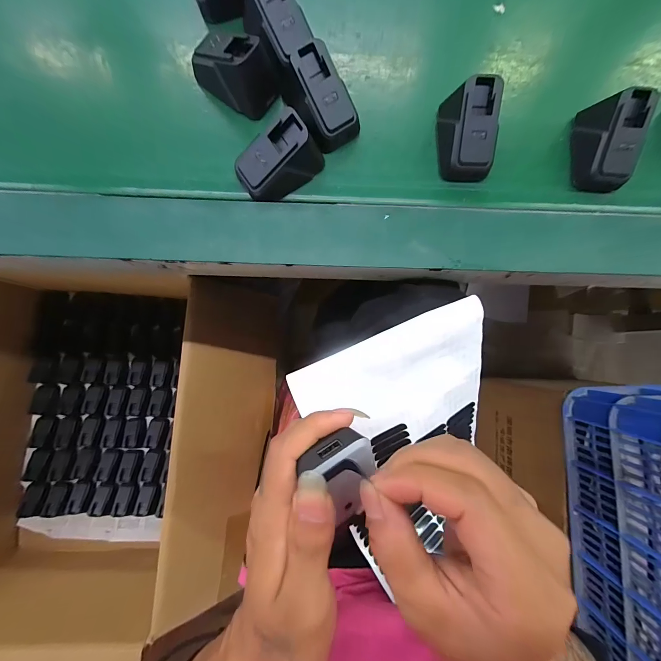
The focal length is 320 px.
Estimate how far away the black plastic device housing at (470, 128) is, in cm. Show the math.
Edge pixels: (473, 75), (460, 182)
Physical span ≈ 8.8 cm
Span in pixels = √((473 − 460)² + (182 − 75)²) = 108 px
Depth = focal length × physical span ÷ span in pixels = 320 × 8.8 ÷ 108 = 26.1 cm
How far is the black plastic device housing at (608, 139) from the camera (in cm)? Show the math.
Edge pixels: (629, 87), (594, 193)
Physical span ≈ 9.1 cm
Span in pixels = √((629 − 594)² + (193 − 87)²) = 112 px
Depth = focal length × physical span ÷ span in pixels = 320 × 9.1 ÷ 112 = 26.0 cm
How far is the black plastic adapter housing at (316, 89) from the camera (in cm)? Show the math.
Edge pixels: (293, 51), (341, 147)
Physical span ≈ 8.5 cm
Span in pixels = √((341 − 293)² + (147 − 51)²) = 107 px
Depth = focal length × physical span ÷ span in pixels = 320 × 8.5 ÷ 107 = 25.4 cm
